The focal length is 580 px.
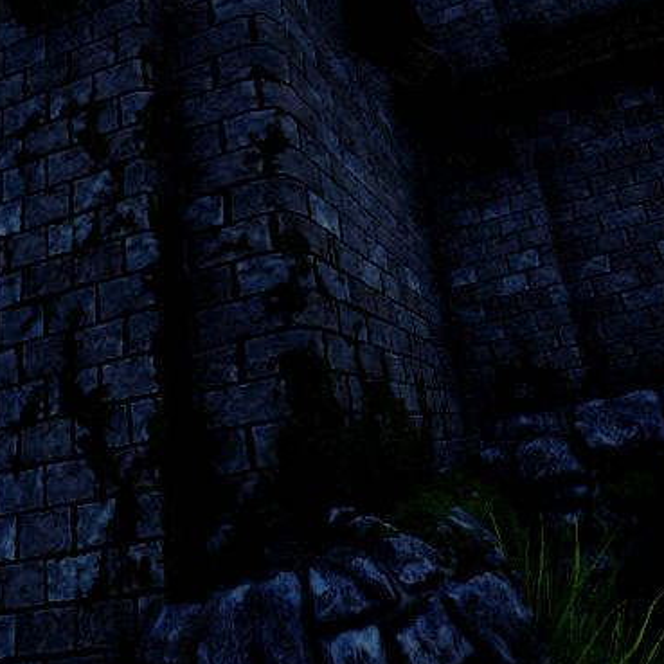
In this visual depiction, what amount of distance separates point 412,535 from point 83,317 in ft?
5.72

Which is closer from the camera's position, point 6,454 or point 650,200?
point 6,454

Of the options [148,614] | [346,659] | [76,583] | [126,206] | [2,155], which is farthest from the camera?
[2,155]

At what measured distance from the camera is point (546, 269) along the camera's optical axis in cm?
481

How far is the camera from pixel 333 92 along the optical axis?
363cm

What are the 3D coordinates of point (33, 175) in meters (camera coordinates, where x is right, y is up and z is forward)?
(-1.46, 0.80, 3.09)

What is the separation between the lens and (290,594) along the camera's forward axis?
2.13 meters

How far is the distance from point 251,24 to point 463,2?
3569 millimetres

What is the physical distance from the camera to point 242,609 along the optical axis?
2.19 m

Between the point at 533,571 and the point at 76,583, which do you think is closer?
the point at 76,583

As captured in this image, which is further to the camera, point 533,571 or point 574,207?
point 574,207

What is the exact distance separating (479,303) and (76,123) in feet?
11.0

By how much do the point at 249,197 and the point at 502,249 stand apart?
9.68 feet

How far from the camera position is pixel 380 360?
3351mm

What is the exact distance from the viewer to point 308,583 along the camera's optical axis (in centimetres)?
214

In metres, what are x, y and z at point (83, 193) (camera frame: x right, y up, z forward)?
(-1.16, 0.68, 2.93)

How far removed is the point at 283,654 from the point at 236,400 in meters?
1.01

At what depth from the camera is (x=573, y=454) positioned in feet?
13.7

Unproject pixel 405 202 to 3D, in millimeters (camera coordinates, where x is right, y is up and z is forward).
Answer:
(647, 1121, 4816)

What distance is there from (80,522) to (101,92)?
6.57 feet

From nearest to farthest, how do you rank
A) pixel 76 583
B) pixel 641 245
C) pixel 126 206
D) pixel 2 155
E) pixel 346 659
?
pixel 346 659
pixel 76 583
pixel 126 206
pixel 2 155
pixel 641 245

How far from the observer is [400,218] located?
4.51 m

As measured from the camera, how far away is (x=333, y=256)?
303cm
